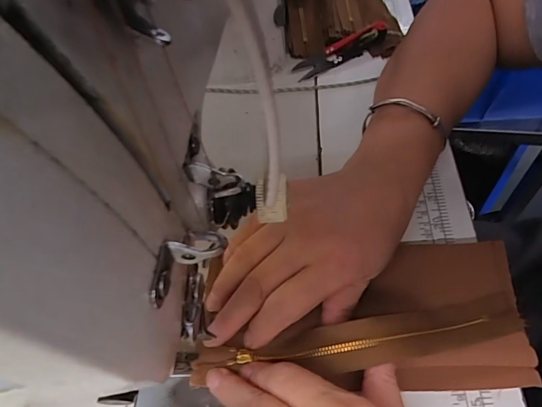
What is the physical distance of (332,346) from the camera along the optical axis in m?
0.22

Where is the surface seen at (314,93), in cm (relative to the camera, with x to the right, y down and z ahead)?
(4.3, -10.4, 37.4)

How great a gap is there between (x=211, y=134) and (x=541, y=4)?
0.894ft

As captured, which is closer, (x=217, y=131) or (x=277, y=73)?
(x=217, y=131)

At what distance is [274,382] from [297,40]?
337 mm

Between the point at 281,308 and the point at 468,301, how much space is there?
0.13 m

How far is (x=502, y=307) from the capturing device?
23.6 centimetres

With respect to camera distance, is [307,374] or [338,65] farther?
[338,65]

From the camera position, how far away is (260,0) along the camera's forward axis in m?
0.33

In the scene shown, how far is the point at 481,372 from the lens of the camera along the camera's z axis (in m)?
0.22

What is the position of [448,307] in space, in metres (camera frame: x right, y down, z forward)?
(0.118, 0.068, 0.243)

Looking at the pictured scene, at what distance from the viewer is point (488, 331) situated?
22.7 cm

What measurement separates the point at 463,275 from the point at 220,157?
213 millimetres

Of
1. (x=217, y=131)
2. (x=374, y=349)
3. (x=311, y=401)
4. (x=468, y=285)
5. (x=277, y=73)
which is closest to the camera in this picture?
(x=311, y=401)

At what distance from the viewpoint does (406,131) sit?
270 mm

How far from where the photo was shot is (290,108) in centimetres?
36.5

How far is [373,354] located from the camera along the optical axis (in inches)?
8.42

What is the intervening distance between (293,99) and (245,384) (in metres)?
0.26

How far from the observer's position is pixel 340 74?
0.38 metres

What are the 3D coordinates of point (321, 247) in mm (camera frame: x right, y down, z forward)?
(29, 25, 216)

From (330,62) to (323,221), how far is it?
0.23 metres

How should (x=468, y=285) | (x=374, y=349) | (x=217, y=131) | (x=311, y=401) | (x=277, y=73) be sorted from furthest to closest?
(x=277, y=73), (x=217, y=131), (x=468, y=285), (x=374, y=349), (x=311, y=401)
